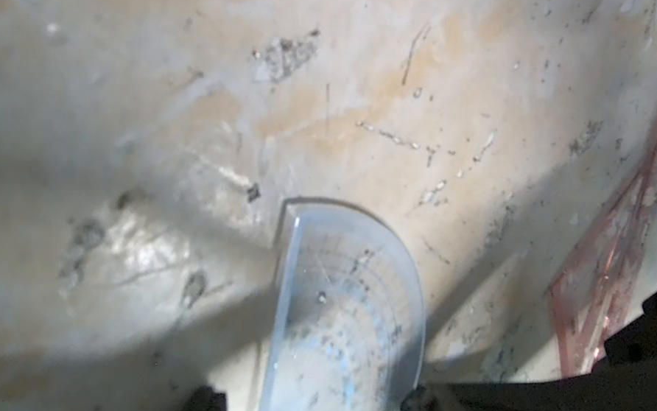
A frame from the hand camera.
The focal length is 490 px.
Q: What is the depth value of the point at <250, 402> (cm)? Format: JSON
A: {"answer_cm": 10.1}
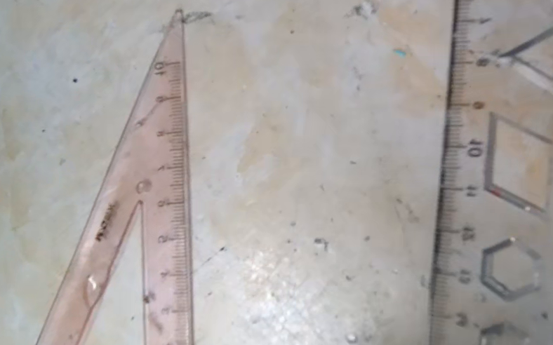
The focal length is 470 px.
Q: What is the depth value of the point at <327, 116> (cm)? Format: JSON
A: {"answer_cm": 13.1}
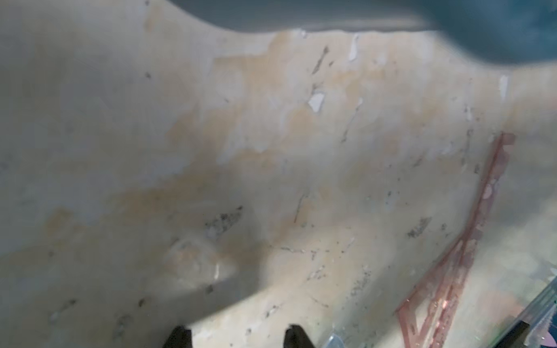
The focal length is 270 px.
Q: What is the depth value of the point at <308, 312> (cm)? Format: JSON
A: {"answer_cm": 13.5}
